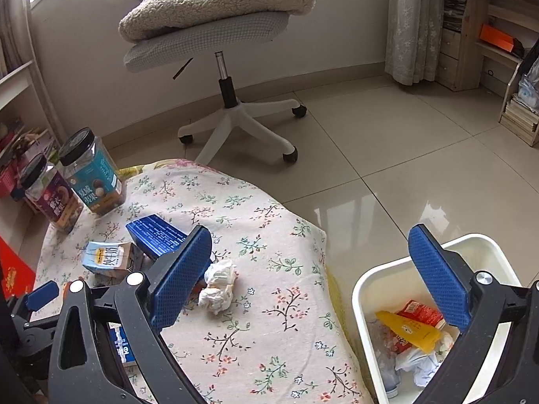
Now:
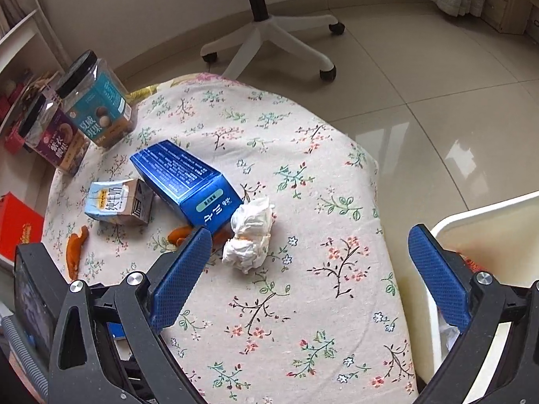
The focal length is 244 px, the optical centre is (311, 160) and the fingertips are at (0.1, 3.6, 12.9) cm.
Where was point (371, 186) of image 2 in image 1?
[316, 250]
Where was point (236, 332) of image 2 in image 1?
[209, 359]
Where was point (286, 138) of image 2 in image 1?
[246, 216]
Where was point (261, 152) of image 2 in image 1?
[227, 227]
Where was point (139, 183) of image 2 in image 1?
[132, 245]
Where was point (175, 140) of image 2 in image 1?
[160, 215]
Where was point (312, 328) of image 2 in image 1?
[267, 354]
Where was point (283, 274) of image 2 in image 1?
[244, 315]
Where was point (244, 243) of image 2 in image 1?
[214, 290]
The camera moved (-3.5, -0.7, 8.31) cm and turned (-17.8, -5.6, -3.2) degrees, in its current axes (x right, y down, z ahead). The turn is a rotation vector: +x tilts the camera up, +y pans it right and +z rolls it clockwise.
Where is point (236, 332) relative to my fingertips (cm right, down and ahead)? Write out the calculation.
In image 1: (209, 359)
Lens distortion: too large to triangulate
Depth by eye ≈ 17.2 cm
Right of the camera ≈ -6.8 cm
Down from the camera ≈ 15.5 cm
From the fingertips = (right, down, depth) - fingertips = (-6.8, 15.5, 17.2) - (0.1, 3.6, 12.9) = (-6.9, 11.9, 4.3) cm
Between the fingers? no
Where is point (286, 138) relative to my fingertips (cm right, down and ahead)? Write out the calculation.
In image 1: (246, 216)
Lens distortion: too large to triangulate
Depth by eye ≈ 29.0 cm
Right of the camera = (x - centre x) * depth / focal length = (286 - 311) * 29.0 / 244 = -3.0 cm
Down from the camera = (y - centre y) * depth / focal length = (138 - 160) * 29.0 / 244 = -2.6 cm
From the fingertips = (right, down, depth) - fingertips = (-3.0, -2.6, 29.0) - (0.1, 3.6, 12.9) = (-3.1, -6.2, 16.1) cm
Between the fingers? no
